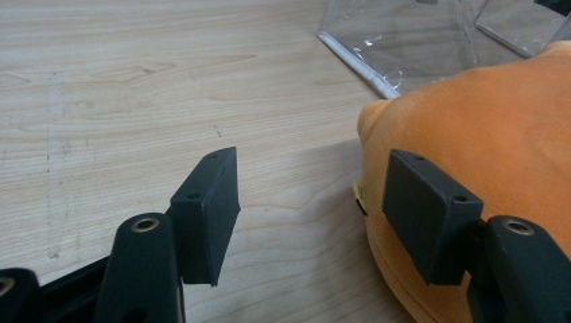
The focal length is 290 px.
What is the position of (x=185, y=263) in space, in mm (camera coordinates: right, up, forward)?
(-26, -26, 76)

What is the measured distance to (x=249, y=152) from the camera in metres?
0.191

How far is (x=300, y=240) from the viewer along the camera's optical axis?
0.515 feet

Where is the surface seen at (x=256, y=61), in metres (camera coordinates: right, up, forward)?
(-0.026, 0.091, 0.263)

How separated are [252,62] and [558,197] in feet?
0.759

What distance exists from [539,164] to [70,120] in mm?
244

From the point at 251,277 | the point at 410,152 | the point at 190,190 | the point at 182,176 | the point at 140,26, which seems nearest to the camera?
the point at 190,190

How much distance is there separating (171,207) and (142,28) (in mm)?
263

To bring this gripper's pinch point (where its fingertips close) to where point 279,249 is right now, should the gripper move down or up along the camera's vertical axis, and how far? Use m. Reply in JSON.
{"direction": "down", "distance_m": 0.038}

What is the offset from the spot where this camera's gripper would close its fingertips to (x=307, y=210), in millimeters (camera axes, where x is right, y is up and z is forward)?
(3, -21, 56)

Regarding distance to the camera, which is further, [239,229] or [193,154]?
[193,154]

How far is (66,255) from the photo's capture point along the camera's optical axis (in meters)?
0.136

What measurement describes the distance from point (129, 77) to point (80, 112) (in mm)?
48

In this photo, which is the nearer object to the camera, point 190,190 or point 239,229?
point 190,190

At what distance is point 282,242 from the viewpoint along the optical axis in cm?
15.4

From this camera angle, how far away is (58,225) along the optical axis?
0.471ft

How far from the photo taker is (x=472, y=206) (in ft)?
0.233

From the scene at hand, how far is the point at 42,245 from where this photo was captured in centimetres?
13.7

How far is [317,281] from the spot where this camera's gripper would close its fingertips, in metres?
0.060

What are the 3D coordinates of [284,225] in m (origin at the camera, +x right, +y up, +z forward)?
(0.000, -0.035, 0.161)

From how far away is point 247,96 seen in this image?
0.229m

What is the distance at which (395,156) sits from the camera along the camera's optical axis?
0.097 meters

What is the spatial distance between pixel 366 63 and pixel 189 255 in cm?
25.1

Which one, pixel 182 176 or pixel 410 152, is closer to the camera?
pixel 410 152

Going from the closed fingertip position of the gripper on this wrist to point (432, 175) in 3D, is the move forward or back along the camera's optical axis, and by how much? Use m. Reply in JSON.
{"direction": "back", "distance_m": 0.030}

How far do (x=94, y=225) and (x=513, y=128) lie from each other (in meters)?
0.190

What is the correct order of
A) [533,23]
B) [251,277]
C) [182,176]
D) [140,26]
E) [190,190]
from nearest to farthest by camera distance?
[190,190] < [251,277] < [182,176] < [140,26] < [533,23]
